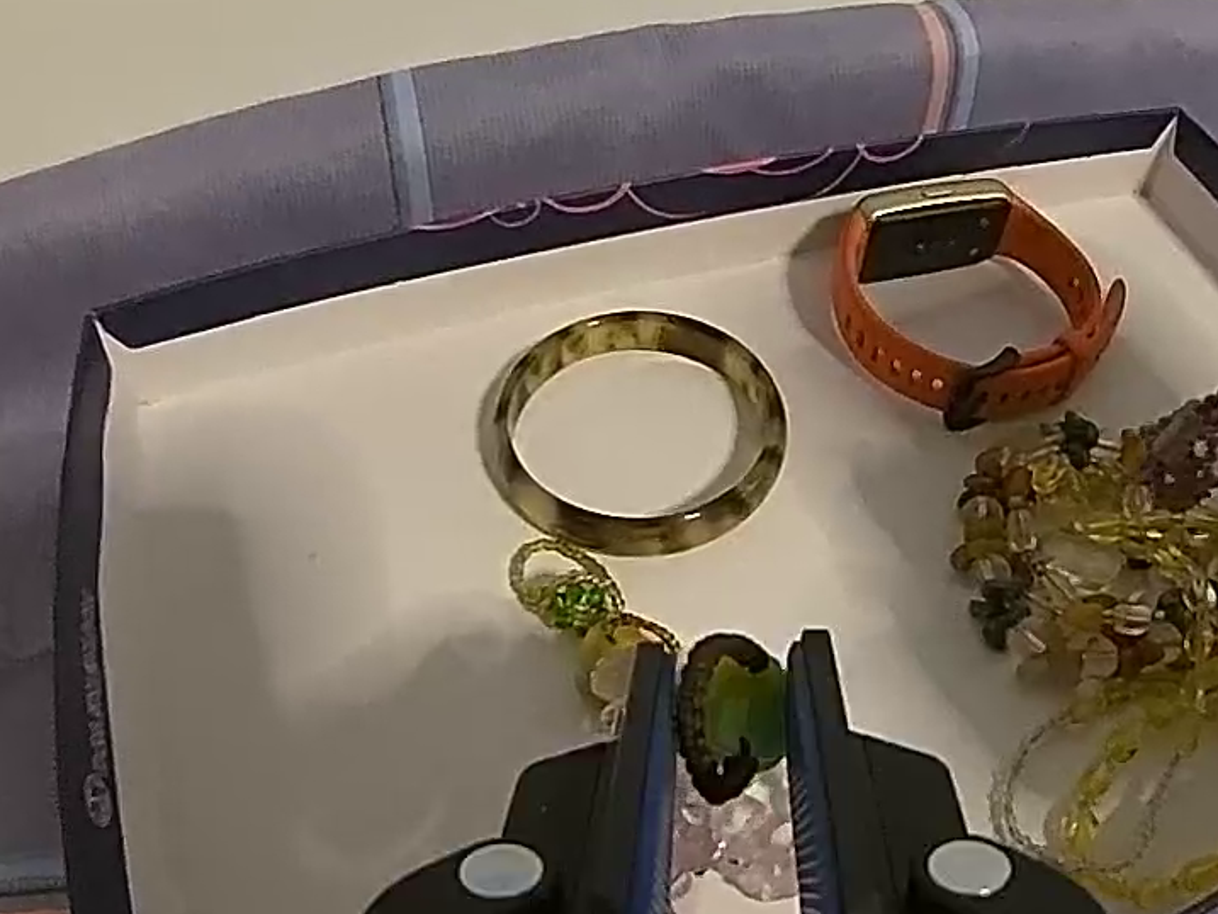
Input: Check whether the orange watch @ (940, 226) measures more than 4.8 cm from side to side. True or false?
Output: true
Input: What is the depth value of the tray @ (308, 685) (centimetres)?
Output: 18.2 cm
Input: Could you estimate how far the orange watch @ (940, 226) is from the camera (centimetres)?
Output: 25.4 cm
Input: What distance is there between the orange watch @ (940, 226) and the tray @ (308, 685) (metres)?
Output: 0.180 m
